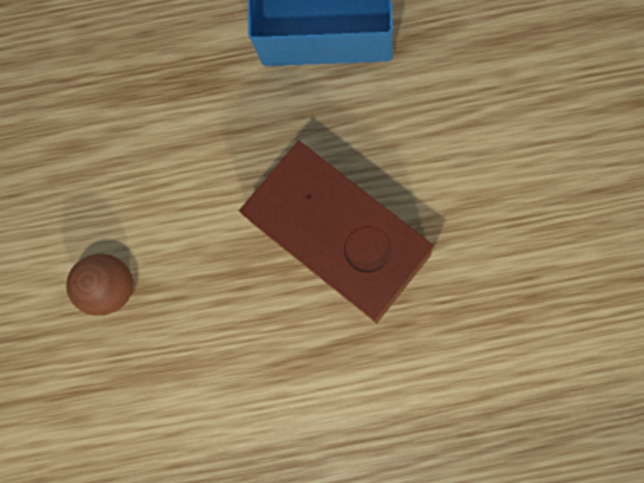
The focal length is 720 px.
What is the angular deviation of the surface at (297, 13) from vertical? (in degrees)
90
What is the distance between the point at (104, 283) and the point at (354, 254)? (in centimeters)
22.1
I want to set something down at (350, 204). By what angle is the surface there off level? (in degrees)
0
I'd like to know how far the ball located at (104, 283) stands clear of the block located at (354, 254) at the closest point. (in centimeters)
11.7
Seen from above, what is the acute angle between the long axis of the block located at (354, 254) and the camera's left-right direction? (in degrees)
39
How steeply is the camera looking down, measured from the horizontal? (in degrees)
79
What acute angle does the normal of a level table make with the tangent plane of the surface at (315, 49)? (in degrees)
0
